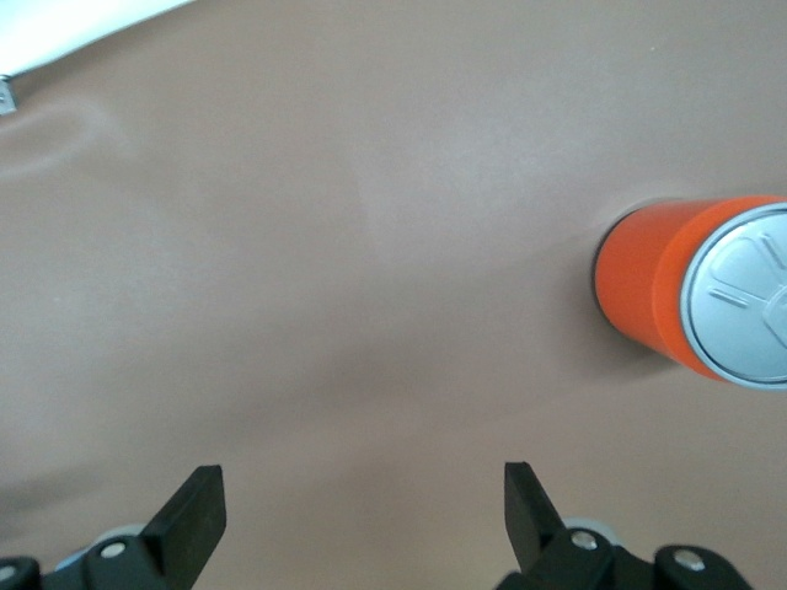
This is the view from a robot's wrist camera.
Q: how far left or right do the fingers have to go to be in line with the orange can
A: right 27.2 cm
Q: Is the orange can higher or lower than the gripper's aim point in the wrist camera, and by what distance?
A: up 4.5 cm
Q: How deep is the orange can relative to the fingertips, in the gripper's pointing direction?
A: roughly 25.6 cm
